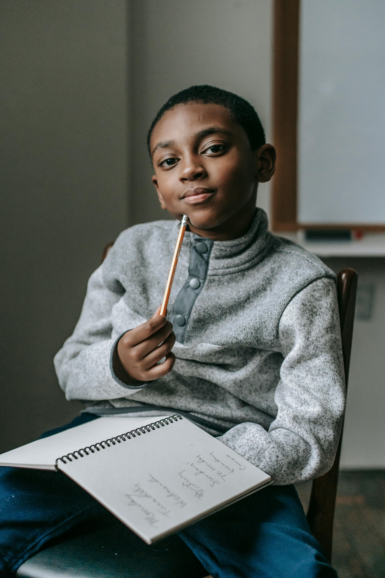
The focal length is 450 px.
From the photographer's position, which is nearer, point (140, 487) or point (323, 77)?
point (140, 487)

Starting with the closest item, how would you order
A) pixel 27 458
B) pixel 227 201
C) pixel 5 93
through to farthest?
pixel 27 458 < pixel 227 201 < pixel 5 93

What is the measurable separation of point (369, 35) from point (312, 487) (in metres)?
1.26

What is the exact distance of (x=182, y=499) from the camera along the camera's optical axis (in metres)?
0.44

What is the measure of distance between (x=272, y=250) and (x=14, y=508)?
20.2 inches

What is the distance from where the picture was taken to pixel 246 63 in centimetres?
129

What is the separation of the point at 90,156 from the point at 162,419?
0.82 meters

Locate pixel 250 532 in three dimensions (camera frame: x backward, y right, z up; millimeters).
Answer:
(-526, 68, -286)

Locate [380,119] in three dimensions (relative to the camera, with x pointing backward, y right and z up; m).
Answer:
(-1.35, 0.57, 0.51)

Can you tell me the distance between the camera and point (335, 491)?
0.70 metres

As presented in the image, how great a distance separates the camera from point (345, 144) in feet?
4.46

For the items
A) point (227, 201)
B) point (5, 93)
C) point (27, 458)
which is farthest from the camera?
point (5, 93)

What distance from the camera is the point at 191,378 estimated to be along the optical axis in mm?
722

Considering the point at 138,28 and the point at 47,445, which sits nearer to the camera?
the point at 47,445

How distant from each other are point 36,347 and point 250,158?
805 mm

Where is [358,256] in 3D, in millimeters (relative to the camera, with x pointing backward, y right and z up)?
(-1359, 503, 99)

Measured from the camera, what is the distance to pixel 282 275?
2.23 feet

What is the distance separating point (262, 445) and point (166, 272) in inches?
12.6

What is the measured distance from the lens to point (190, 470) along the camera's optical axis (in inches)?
19.2

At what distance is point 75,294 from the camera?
1.22 meters

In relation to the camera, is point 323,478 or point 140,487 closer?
point 140,487

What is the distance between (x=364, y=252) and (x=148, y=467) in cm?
104

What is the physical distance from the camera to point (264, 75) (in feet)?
4.28
